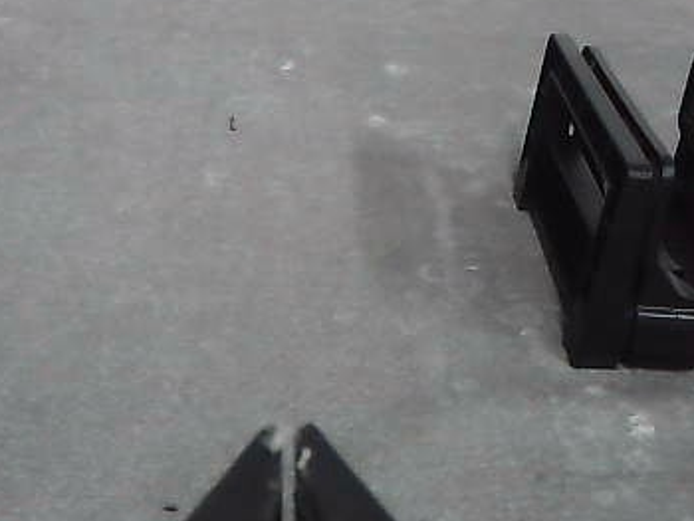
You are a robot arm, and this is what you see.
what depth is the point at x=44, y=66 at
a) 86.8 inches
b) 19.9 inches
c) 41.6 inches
b
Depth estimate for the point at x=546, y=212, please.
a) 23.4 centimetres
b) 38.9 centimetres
b
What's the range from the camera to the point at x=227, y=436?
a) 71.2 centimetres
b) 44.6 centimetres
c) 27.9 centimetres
c
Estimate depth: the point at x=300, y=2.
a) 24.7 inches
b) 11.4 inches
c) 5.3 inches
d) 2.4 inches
a
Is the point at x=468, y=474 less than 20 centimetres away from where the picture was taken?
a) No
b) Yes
a
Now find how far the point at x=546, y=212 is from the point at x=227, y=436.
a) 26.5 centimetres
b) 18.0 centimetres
b
